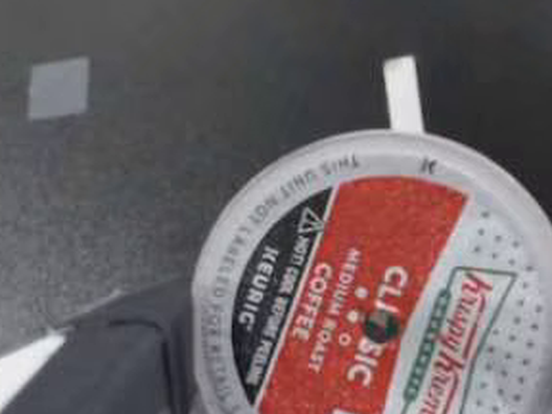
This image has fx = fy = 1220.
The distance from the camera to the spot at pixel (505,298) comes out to 4.6 inches.
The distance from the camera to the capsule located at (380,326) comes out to 4.7 inches.
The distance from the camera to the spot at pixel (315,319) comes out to 4.8 inches.
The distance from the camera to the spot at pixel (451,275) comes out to 4.7 inches.
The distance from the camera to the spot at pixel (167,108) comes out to 14.8 inches.
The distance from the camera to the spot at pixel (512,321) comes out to 4.6 inches.
